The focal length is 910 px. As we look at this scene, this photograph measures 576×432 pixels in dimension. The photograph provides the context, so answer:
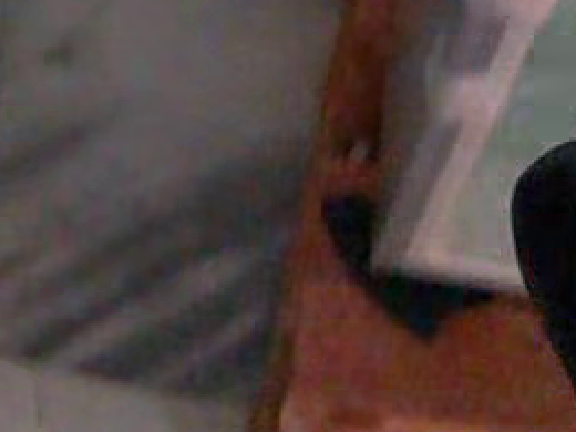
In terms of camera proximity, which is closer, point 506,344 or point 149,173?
point 506,344

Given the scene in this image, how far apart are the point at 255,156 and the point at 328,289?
0.271 metres

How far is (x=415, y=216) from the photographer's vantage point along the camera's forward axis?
517 millimetres

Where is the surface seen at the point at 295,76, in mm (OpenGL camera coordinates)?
(7, 137, -882)

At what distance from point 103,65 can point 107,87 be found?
25 millimetres

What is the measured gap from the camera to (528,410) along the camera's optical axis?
1.950 feet

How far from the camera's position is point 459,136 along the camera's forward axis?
0.421 meters

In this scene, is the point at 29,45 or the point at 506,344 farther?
the point at 29,45

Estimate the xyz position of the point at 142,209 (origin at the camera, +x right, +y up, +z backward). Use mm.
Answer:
(-136, 6, -832)

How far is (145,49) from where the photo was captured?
34.71 inches

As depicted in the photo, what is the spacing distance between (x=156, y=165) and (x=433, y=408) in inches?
14.71

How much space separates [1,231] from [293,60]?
327mm

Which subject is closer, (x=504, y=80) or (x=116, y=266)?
(x=504, y=80)

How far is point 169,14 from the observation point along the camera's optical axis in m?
0.896

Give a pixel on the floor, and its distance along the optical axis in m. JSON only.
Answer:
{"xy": [89, 167], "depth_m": 0.841}

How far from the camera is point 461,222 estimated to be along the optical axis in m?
0.570

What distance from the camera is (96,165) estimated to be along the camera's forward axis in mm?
842

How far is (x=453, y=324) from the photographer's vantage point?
1.993ft
